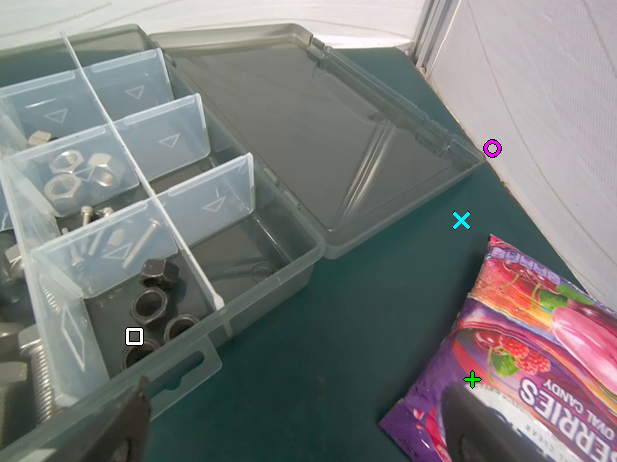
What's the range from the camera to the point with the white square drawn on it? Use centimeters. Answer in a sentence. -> The camera sees the point with the white square drawn on it at a depth of 17.4 cm.
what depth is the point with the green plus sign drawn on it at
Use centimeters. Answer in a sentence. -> Seen from the camera, the point with the green plus sign drawn on it lies at a depth of 16.7 cm.
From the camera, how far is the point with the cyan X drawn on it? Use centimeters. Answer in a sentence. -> From where the picture was taken, the point with the cyan X drawn on it is about 26.7 cm away.
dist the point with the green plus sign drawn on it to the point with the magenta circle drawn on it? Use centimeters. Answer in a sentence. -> The actual distance between the point with the green plus sign drawn on it and the point with the magenta circle drawn on it is close to 27.6 cm.
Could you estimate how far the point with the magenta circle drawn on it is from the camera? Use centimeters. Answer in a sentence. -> From where the picture was taken, the point with the magenta circle drawn on it is about 35.5 cm away.
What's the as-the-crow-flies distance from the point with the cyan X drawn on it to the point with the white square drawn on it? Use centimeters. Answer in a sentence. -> Straight-line distance, the point with the cyan X drawn on it to the point with the white square drawn on it: 26.3 cm.
